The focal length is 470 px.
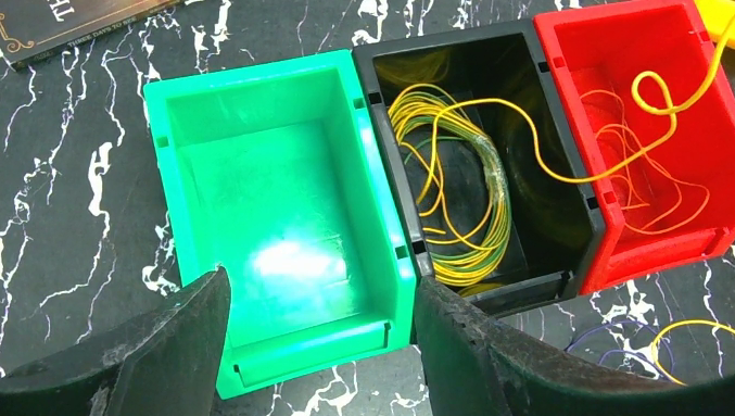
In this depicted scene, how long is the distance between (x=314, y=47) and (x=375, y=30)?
5.1cm

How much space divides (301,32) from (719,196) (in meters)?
0.32

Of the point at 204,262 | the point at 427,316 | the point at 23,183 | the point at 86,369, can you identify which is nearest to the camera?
the point at 86,369

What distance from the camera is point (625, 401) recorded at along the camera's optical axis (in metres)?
0.05

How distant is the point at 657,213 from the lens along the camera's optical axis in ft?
1.25

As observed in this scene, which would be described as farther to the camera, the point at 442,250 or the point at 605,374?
the point at 442,250

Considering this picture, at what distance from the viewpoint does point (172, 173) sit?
0.24 m

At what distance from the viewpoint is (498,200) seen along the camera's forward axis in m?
0.35

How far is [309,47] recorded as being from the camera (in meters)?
0.36

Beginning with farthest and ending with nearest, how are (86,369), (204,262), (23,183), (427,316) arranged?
(23,183) > (204,262) > (427,316) > (86,369)

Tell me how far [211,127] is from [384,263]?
0.472 ft

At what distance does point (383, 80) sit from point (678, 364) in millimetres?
302

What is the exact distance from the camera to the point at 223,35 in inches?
13.81

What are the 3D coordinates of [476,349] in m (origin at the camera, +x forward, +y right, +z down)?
(0.090, 0.020, 0.027)

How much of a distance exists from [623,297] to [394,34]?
0.27 m

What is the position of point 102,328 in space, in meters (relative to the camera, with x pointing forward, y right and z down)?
(0.290, -0.174, 0.079)

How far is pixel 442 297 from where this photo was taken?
0.401 ft

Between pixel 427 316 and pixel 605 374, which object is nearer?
pixel 605 374

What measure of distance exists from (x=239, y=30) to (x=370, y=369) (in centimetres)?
26.7

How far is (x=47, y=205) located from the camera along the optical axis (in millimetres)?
299

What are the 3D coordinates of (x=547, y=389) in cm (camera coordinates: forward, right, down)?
(6.3, 2.4, 2.4)

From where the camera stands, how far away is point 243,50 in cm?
35.1

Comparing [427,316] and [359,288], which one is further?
[359,288]
